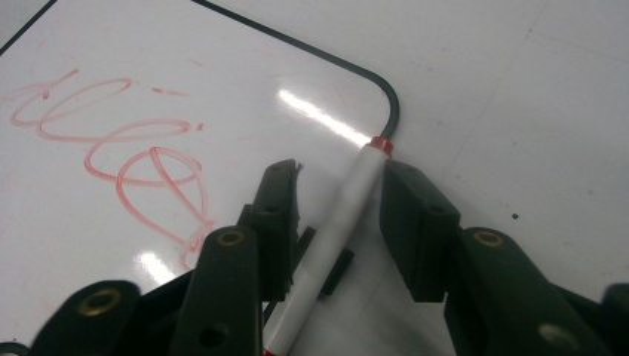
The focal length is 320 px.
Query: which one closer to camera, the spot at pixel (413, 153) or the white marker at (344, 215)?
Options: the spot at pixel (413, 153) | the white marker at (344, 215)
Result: the white marker at (344, 215)
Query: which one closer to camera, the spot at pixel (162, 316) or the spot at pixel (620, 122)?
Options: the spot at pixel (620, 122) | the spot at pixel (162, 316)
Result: the spot at pixel (162, 316)
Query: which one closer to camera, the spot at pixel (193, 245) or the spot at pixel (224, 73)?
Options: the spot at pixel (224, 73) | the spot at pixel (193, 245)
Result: the spot at pixel (193, 245)
